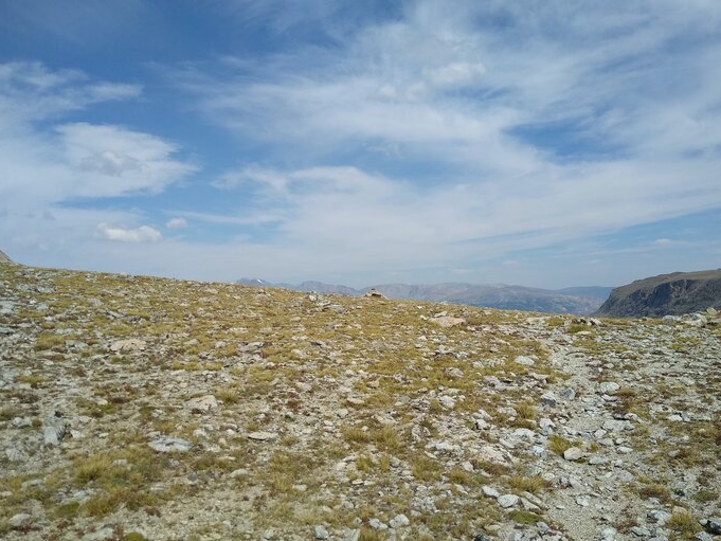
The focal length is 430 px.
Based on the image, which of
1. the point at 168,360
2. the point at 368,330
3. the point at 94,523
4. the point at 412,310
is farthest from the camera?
the point at 412,310

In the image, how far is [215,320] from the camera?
27641mm

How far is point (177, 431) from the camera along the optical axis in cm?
1386

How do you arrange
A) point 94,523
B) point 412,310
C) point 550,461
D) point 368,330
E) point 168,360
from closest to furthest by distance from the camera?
point 94,523, point 550,461, point 168,360, point 368,330, point 412,310

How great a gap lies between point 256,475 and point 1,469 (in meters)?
6.35

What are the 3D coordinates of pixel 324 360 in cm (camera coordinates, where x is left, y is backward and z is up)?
(178, -2159, -454)

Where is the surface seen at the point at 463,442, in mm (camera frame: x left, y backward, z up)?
(-3482, -14466, -5812)

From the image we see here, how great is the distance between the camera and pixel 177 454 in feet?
41.5

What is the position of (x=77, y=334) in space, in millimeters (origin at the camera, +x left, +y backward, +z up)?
(14190, -21881, -3226)

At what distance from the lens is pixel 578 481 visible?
12300 mm

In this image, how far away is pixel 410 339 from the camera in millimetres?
26570

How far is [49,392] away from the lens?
15536 mm

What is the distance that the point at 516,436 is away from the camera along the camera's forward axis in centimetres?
1482

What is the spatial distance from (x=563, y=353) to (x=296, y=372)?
596 inches

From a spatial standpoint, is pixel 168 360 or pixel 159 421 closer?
pixel 159 421

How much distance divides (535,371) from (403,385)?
693 centimetres

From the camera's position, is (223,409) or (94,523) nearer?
(94,523)

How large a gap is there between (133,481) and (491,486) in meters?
9.54

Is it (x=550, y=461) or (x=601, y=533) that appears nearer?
(x=601, y=533)

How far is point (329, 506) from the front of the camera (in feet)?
35.8

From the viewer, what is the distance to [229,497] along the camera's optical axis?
11.0 m

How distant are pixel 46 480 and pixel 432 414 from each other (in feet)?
39.4

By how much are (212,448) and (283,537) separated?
179 inches
